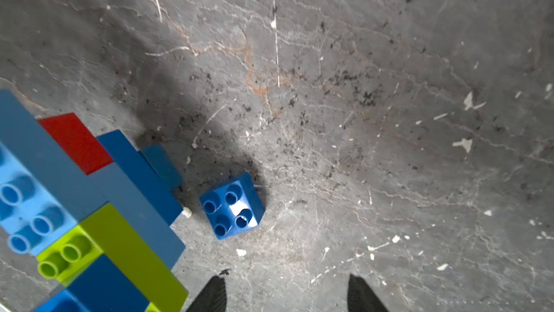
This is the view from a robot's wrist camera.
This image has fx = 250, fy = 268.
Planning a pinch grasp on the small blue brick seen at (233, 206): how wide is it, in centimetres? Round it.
4 cm.
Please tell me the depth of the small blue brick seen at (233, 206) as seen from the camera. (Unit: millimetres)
161 mm.
